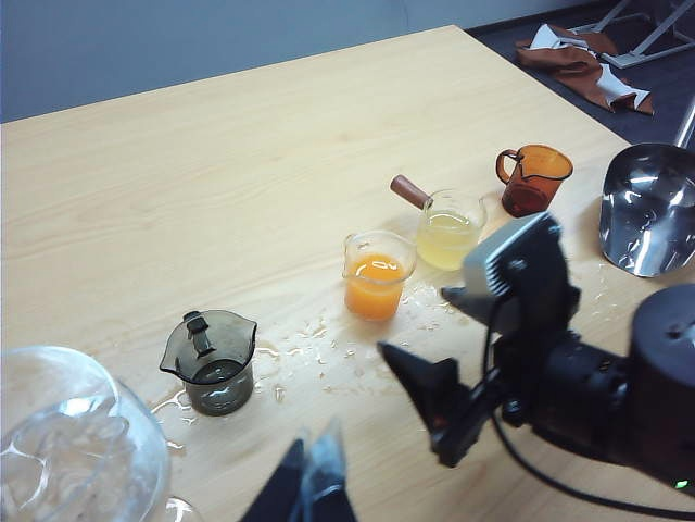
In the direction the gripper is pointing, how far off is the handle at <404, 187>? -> Roughly 40.8 centimeters.
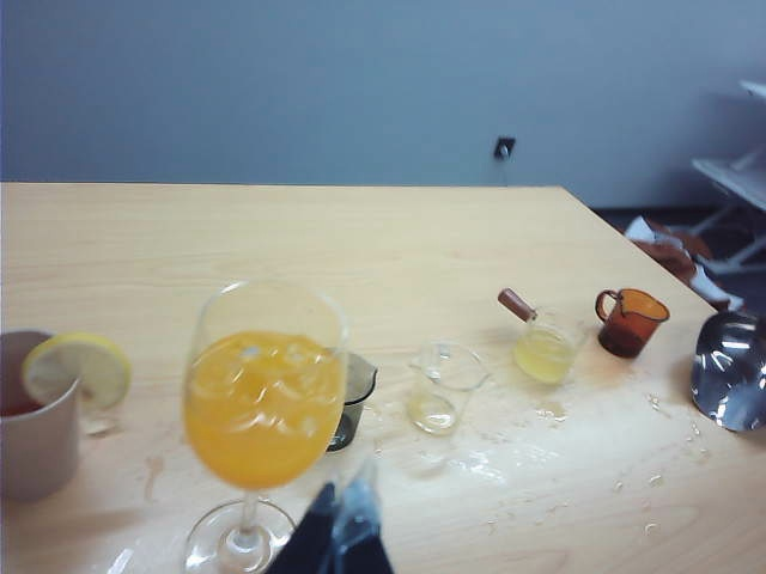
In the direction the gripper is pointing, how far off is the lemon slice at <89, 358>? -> Roughly 19.9 centimeters.
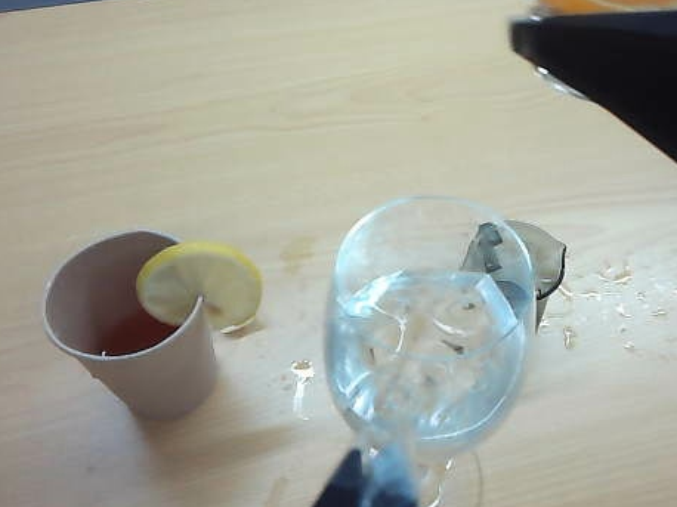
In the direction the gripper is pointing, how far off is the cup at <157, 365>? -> Roughly 18.1 centimeters.
